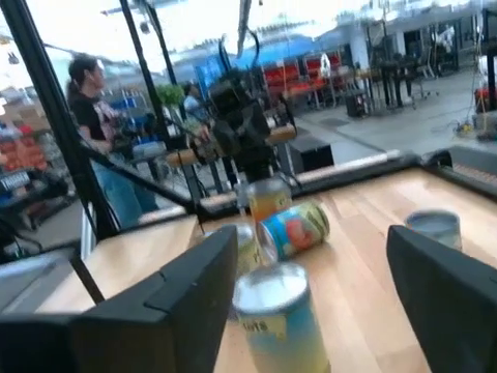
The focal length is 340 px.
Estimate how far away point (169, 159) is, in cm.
186.8
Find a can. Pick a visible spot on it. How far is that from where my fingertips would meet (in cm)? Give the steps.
Where the fingertips would meet: pixel (319, 244), depth ≈ 10.9 cm
Can: pixel (272, 304), depth ≈ 25.8 cm
Forward = object depth − fingertip depth = 25.8 − 10.9 = 14.9 cm
Right of the fingertips ≈ -2.1 cm
Down from the fingertips ≈ 7.1 cm
Straight-line distance = √(forward² + right² + down²) = √(14.9² + (-2.1)² + 7.1²) = 16.6 cm
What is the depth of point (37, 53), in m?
0.65
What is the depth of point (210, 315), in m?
0.08
